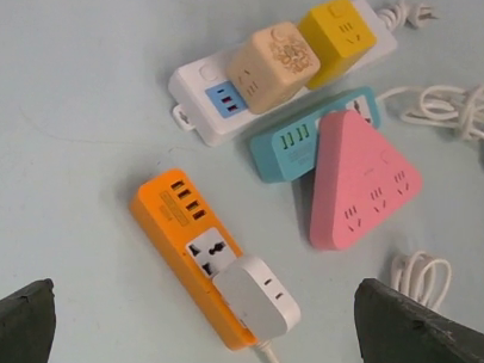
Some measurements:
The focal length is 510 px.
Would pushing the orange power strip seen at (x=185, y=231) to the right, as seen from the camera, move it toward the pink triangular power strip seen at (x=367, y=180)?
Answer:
Yes
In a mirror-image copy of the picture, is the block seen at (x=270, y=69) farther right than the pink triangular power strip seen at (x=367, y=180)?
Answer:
Yes
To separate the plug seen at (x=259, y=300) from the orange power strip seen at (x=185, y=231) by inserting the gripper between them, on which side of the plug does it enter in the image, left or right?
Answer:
Left
